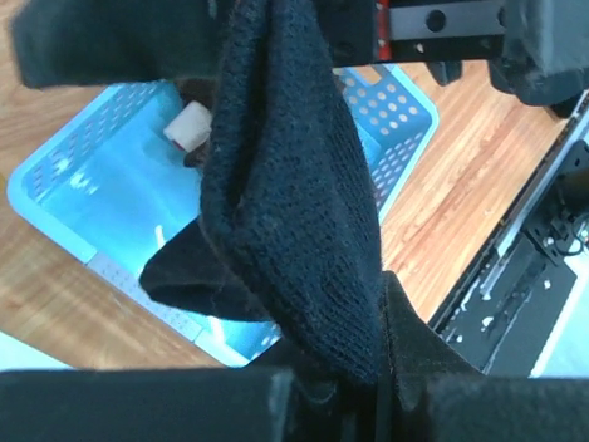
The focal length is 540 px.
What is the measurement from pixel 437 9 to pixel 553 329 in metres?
0.555

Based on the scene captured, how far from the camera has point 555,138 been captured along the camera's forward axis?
2.299ft

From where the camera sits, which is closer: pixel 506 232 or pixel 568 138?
pixel 506 232

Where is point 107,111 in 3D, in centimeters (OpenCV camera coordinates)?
(-12.5, -7.5, 38.4)

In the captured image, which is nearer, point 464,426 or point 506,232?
point 464,426

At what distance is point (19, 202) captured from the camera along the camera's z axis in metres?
0.332

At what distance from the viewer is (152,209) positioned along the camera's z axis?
0.445 m

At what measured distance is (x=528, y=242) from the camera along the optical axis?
2.022ft

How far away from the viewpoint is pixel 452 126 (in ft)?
2.015

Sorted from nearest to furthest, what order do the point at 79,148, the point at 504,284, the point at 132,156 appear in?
the point at 79,148 < the point at 132,156 < the point at 504,284

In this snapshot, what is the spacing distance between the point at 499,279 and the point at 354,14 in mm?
503

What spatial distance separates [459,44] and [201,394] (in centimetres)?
13.9

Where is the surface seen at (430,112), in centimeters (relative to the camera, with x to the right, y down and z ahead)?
(12.5, -10.0, 48.7)

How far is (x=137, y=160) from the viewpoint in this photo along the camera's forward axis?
449 millimetres

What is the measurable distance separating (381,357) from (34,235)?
0.379 meters

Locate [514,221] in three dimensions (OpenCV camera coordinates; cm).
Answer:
(26.2, 0.1, 61.8)

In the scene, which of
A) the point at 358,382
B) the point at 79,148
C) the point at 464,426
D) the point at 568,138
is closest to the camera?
the point at 464,426

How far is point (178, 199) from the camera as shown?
0.456m

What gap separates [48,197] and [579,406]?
1.412 feet

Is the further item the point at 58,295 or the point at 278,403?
the point at 58,295

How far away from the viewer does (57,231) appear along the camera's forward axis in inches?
13.28

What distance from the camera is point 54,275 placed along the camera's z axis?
1.341 feet

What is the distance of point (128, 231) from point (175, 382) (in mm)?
416
